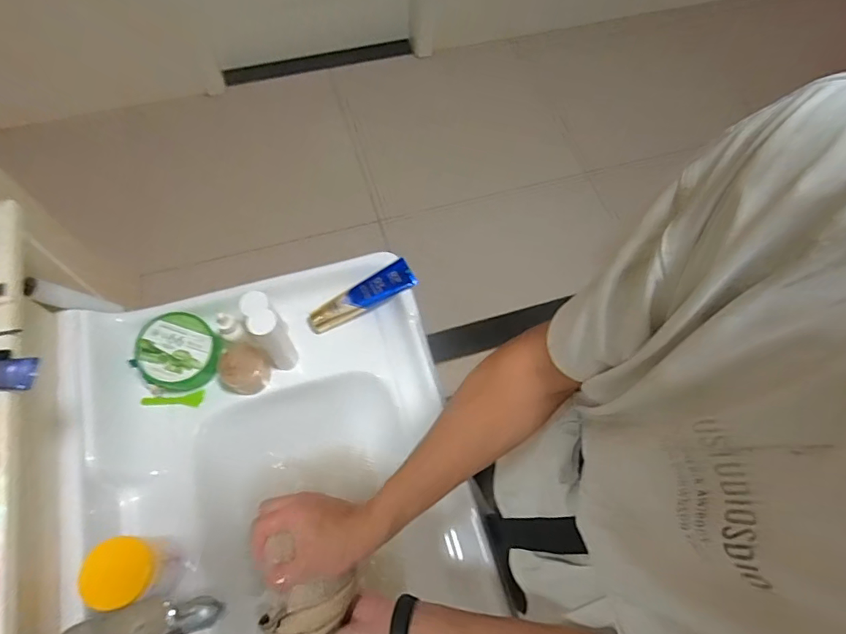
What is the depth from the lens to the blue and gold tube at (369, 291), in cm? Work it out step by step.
Edge pixels: (311, 330), (411, 269)
Actual span across the line of sight ≈ 17.6 cm
Span in the image = √((411 - 311)² + (330 - 269)²) = 117 px
Focal length ≈ 490 px
Distance from the camera = focal length × actual span / span in the image = 490 × 17.6 / 117 = 73.7 cm
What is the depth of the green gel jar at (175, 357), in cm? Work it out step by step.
Edge pixels: (133, 351), (221, 351)
Actual span across the line of sight ≈ 12.3 cm
Span in the image = 221 - 133 = 88 px
Distance from the camera = focal length × actual span / span in the image = 490 × 12.3 / 88 = 68.5 cm
